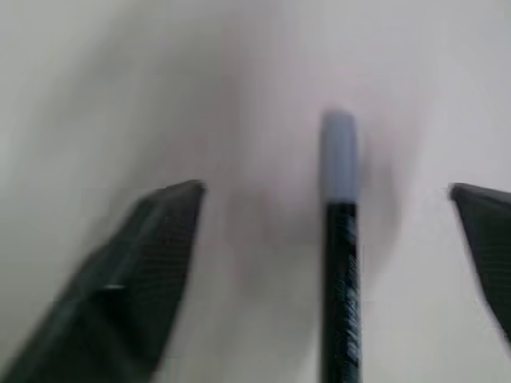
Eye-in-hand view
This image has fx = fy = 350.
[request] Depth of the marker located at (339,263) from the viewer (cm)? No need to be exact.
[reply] It's roughly 10 cm from the lens.
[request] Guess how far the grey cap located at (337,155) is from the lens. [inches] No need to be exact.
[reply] I'd estimate 5 in.
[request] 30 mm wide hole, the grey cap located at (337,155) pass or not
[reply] Yes
